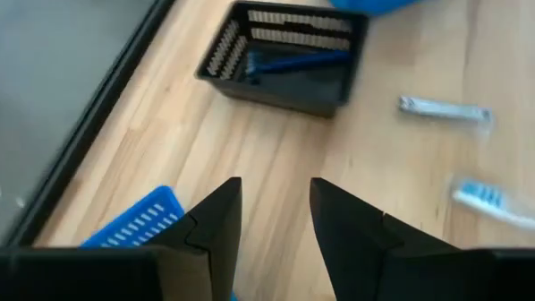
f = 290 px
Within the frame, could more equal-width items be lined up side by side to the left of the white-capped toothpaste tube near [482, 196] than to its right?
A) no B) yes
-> B) yes
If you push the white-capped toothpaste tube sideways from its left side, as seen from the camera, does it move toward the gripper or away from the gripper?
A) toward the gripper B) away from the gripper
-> B) away from the gripper
